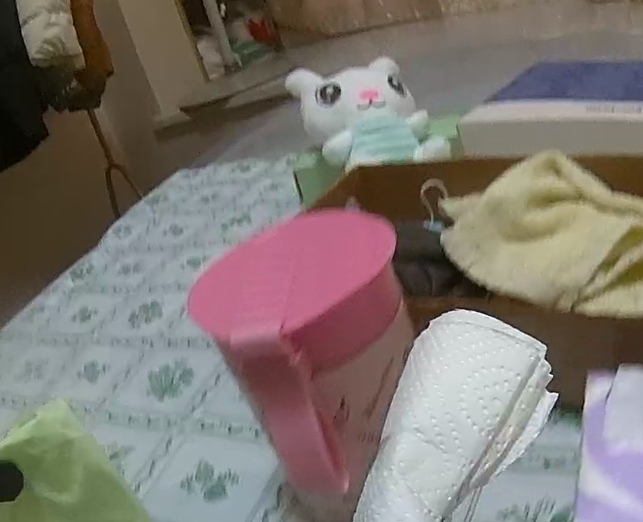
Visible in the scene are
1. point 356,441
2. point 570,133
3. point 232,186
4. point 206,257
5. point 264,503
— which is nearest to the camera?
point 356,441

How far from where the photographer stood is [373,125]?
597 millimetres

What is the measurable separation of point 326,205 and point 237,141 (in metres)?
0.563

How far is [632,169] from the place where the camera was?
0.410m

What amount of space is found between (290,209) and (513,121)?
0.866 feet

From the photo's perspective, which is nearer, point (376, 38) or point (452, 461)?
point (452, 461)

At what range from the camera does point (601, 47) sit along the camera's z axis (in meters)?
0.995

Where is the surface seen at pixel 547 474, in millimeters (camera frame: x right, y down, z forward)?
(112, 103, 268)

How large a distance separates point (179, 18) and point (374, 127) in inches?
62.30

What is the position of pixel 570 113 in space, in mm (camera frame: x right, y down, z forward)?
(233, -153, 540)

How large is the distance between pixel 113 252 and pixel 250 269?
1.765 feet

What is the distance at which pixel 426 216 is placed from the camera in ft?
1.748

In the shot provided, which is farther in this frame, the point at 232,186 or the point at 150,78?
the point at 150,78

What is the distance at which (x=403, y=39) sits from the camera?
5.806 ft

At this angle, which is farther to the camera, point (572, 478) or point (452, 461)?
point (572, 478)

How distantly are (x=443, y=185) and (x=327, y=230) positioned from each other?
0.264m

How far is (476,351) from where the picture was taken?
159mm

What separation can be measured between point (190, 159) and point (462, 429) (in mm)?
1821

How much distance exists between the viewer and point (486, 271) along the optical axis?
0.377 meters

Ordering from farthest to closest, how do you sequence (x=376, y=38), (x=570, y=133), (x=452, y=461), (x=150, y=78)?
1. (x=376, y=38)
2. (x=150, y=78)
3. (x=570, y=133)
4. (x=452, y=461)

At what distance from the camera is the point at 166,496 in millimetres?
340

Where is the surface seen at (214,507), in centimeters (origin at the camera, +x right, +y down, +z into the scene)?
(-6.4, 13.8, 32.1)

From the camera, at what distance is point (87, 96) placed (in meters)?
1.282
